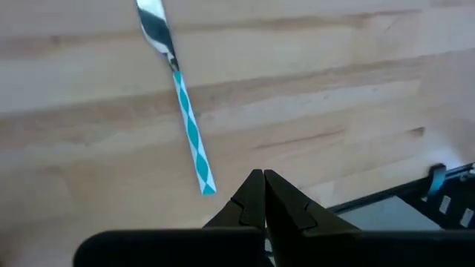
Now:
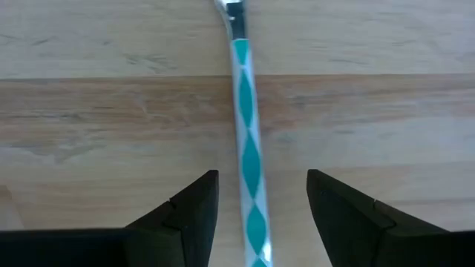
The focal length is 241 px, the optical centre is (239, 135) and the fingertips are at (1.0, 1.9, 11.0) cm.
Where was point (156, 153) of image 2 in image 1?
[141, 134]
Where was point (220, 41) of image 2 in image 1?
[166, 74]
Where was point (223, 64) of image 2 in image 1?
[169, 84]
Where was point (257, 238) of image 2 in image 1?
[203, 172]
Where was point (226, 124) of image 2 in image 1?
[176, 114]
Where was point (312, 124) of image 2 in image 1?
[221, 107]
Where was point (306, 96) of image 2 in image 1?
[215, 94]
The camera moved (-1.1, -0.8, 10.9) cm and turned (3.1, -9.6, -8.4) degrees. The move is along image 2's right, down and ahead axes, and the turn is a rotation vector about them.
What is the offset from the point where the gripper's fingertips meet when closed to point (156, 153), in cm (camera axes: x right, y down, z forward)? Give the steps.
In image 1: (141, 134)
Lens distortion: small
Corrected for the turn = (141, 134) rotated by (-3.1, 9.6, 8.4) degrees = (186, 136)
Shift in x = 186 - 156 = 30 px
Pixels from centre = 186 - 239 = -53 px
Depth = (focal length × move right - pixels from centre × move ahead) / shift = (241 × (-1.1) - (-53) × 10.9) / 30 = (-265.1 - (-577.7)) / 30 = 312.6 / 30 = 10.4 cm
Right of the camera = (x - centre x) × depth / focal length = (156 - 239) × 10.4 / 241 = -3.6 cm
Down from the camera = (y - centre y) × depth / focal length = (153 - 135) × 10.4 / 241 = 0.8 cm
From the fingertips = (right, down, depth) - fingertips = (-3.6, 0.8, 10.4) - (1.0, 1.9, 11.0) = (-4.6, -1.1, -0.6) cm
Would the fingertips close on that exact spot? maybe
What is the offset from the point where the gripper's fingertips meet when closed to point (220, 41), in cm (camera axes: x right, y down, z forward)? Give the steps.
In image 1: (166, 74)
Lens distortion: small
Corrected for the turn = (166, 74) rotated by (-3.1, 9.6, 8.4) degrees = (217, 83)
Shift in y = 83 - 41 = 42 px
Pixels from centre = 83 - 135 = -52 px
Depth = (focal length × move down - pixels from centre × move ahead) / shift = (241 × (-0.8) - (-52) × 10.9) / 42 = (-192.8 - (-566.8)) / 42 = 374 / 42 = 8.9 cm
Right of the camera = (x - centre x) × depth / focal length = (220 - 239) × 8.9 / 241 = -0.7 cm
Down from the camera = (y - centre y) × depth / focal length = (41 - 135) × 8.9 / 241 = -3.5 cm
From the fingertips = (right, down, depth) - fingertips = (-0.7, -3.5, 8.9) - (1.0, 1.9, 11.0) = (-1.7, -5.4, -2.1) cm
Would the fingertips close on that exact spot? no
